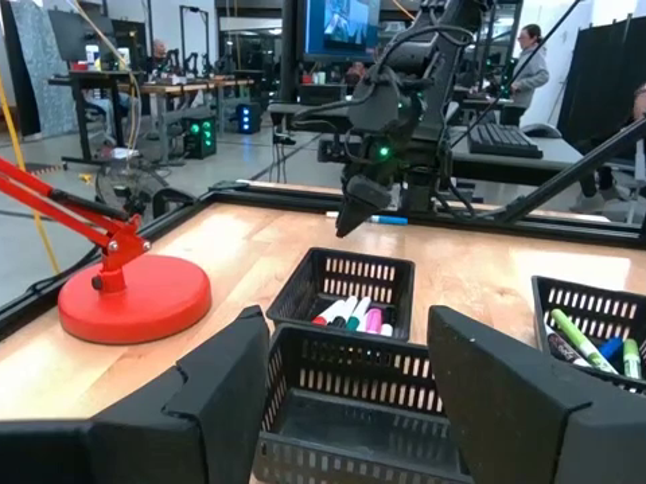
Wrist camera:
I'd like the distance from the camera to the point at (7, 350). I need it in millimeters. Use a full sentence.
The camera is separated from the point at (7, 350) by 354 mm.
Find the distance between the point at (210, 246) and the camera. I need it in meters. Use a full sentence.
The distance between the lens and the point at (210, 246) is 0.600 m.
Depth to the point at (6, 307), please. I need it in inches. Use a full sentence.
The z-distance from the camera to the point at (6, 307) is 15.4 in.
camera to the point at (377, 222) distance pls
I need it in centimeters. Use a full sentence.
The estimated depth of the point at (377, 222) from the camera is 73.5 cm.
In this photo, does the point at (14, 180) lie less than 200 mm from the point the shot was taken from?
no
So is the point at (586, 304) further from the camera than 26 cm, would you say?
yes
